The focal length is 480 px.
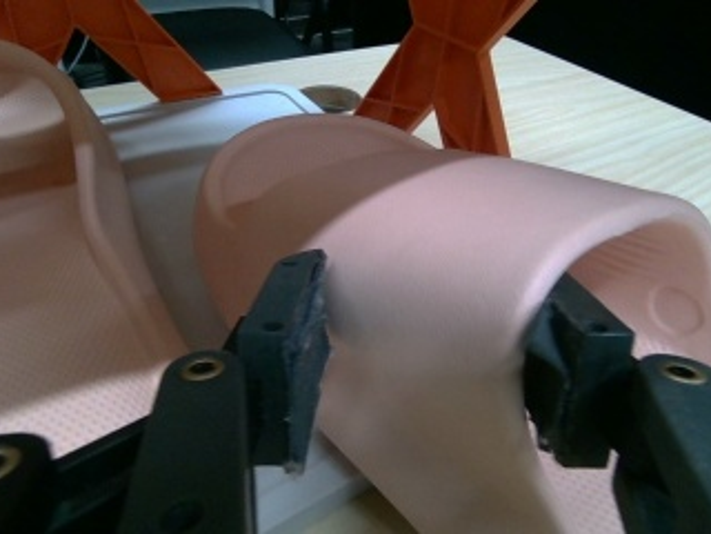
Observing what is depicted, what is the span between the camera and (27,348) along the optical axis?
12.3 centimetres

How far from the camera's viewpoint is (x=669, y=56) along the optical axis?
69.5 centimetres

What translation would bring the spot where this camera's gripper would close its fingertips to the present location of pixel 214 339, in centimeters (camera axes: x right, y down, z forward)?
(-6.2, 1.7, 5.6)

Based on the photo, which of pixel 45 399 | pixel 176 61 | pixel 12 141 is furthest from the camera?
pixel 176 61

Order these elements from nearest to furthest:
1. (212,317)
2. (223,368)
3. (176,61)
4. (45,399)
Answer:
(223,368)
(45,399)
(212,317)
(176,61)

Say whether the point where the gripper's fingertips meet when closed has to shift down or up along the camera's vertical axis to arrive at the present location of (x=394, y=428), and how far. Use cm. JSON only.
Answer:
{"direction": "down", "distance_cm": 2.4}

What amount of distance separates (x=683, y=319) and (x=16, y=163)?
9.80 inches

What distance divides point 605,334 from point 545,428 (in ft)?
0.061

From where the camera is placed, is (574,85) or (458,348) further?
(574,85)

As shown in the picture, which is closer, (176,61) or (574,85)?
(176,61)

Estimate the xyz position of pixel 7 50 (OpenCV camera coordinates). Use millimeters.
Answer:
(-104, -65, 147)

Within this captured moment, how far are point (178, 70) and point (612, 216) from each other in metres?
0.274

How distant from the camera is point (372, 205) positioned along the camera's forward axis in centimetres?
10.9

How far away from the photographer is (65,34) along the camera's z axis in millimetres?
253

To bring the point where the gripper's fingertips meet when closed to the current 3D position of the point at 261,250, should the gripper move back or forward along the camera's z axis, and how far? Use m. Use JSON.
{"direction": "forward", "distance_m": 0.024}

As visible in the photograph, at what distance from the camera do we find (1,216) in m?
0.174

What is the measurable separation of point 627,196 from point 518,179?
22 mm

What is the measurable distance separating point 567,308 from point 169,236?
6.82 inches

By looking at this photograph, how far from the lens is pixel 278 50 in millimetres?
1024

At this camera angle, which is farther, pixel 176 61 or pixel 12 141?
pixel 176 61

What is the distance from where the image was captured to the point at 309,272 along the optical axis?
0.305 ft

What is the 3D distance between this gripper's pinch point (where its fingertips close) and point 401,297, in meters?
0.023

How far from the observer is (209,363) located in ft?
0.236

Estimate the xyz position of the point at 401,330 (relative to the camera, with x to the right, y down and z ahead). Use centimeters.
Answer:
(0.9, 1.2, 8.9)

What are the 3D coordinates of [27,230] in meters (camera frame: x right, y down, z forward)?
(-0.110, -0.012, 0.166)

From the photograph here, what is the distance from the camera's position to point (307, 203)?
0.131 meters

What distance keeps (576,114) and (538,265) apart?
326 millimetres
